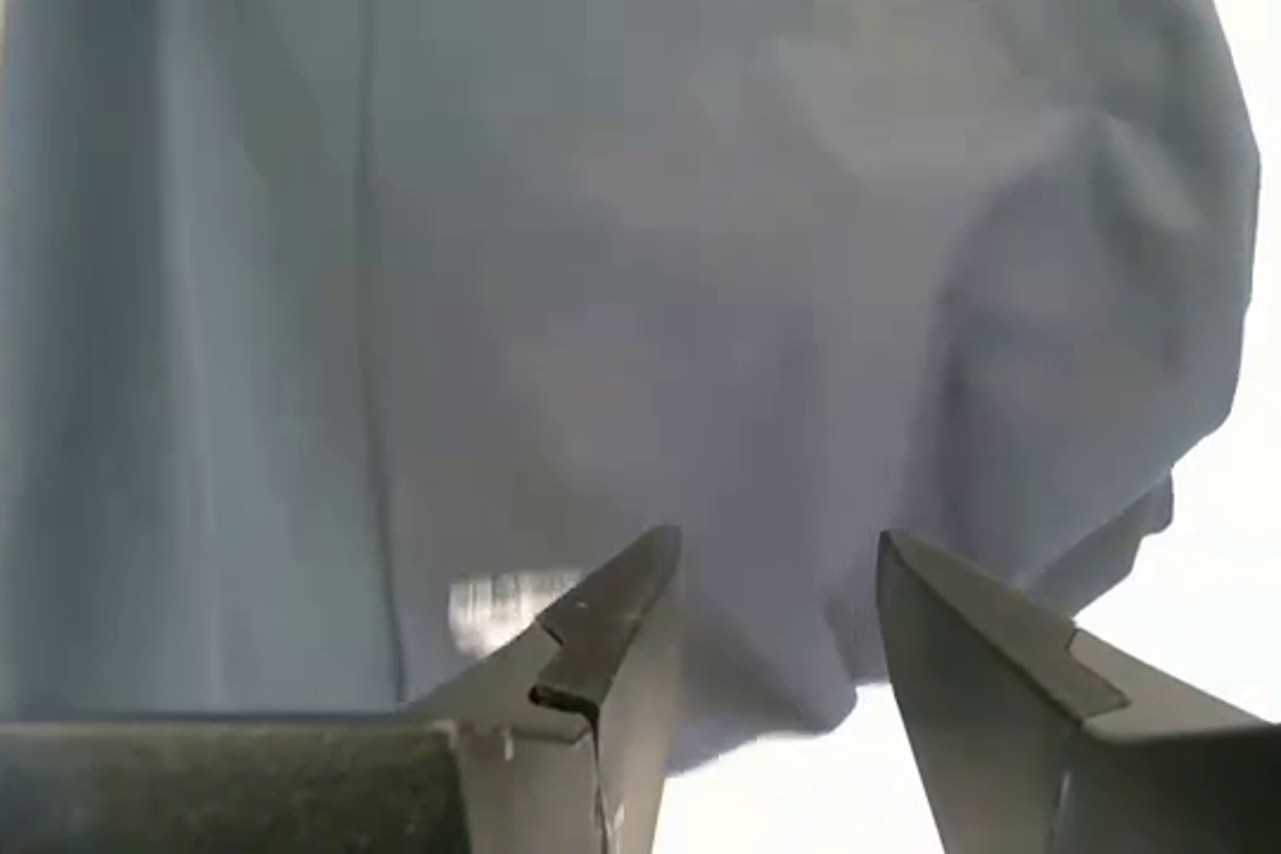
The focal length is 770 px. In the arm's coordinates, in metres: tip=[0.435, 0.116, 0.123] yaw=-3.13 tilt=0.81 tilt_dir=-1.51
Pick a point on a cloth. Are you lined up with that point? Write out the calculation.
Cloth: pixel (651, 309)
Where the gripper would land, going straight down: (764, 658)
Error right in the image ≈ -0.027 m
Error up in the image ≈ 0.084 m
Image right, in the arm's axes = (cos(yaw), sin(yaw)) = (cos(-3.13), sin(-3.13)) = (-1.000, -0.012)
Image up, in the arm's axes = (-sin(yaw), cos(yaw)) = (0.012, -1.000)
Move = error right * image right + error up * image up = -0.027 * (-1.000, -0.012) + 0.084 * (0.012, -1.000) = (0.028, -0.084) m
Target = tip + move = (0.435, 0.116) + (0.028, -0.084) = (0.463, 0.032) m
Distance to move = sqrt(0.028^2 + (-0.084)^2) = 0.089 m
Lined up (within 0.02 m)? 0.089 >= 0.02, so no
